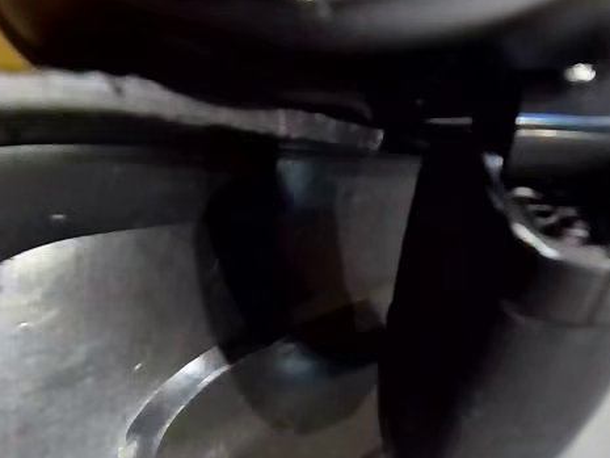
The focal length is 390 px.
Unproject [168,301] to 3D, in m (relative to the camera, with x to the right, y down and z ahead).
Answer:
(-0.024, 0.013, 0.068)

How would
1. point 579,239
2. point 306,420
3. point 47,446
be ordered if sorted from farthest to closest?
point 306,420, point 47,446, point 579,239

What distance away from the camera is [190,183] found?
0.207ft

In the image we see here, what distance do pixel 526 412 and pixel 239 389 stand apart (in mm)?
53

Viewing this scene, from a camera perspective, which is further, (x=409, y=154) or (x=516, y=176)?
(x=409, y=154)

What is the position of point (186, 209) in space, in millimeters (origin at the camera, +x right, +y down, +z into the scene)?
(-19, -3, 65)

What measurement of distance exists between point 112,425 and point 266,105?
0.058 m

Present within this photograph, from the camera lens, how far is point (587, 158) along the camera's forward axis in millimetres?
41

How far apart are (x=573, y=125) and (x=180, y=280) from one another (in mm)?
60

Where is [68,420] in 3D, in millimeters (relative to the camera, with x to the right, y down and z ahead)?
(-37, 30, 61)

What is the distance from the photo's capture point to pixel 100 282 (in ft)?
0.204

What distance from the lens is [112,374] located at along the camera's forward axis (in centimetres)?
6.5

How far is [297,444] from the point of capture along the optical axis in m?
0.087

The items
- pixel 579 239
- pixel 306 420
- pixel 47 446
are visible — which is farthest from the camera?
pixel 306 420

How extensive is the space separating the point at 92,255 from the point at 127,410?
0.028 meters

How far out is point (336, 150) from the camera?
70 mm

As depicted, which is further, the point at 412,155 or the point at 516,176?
the point at 412,155

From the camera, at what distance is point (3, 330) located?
56 millimetres

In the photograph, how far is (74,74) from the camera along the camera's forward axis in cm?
4.5

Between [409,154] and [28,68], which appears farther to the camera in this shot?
[409,154]

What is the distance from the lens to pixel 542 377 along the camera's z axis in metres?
0.044
